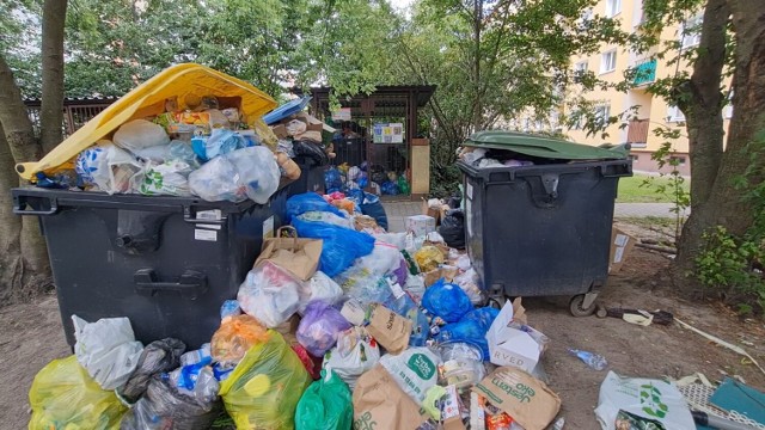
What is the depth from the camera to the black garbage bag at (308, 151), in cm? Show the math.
Edge pixels: (293, 153), (327, 153)
Actual span across the view ≈ 31.1 cm
Apparent span = 327 - 293 = 34 px
Focal length ≈ 390 px
Depth = focal length × actual span / apparent span = 390 × 31.1 / 34 = 356.7 cm
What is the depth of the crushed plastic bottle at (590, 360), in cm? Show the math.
Edge pixels: (568, 349), (606, 366)
Actual span across the view ≈ 25.0 cm
Apparent span = √((606 - 568)² + (366 - 349)²) = 42 px
Depth = focal length × actual span / apparent span = 390 × 25.0 / 42 = 232.1 cm
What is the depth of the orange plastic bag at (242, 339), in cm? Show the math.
Edge pixels: (213, 358), (257, 320)
Actual span across the view ≈ 28.3 cm
Apparent span = √((257 - 213)² + (358 - 320)²) = 58 px
Depth = focal length × actual span / apparent span = 390 × 28.3 / 58 = 190.3 cm
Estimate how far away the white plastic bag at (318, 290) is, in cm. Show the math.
Edge pixels: (303, 292), (343, 292)
Actual span across the view ≈ 22.9 cm
Apparent span = 343 - 303 = 40 px
Depth = focal length × actual span / apparent span = 390 × 22.9 / 40 = 223.3 cm
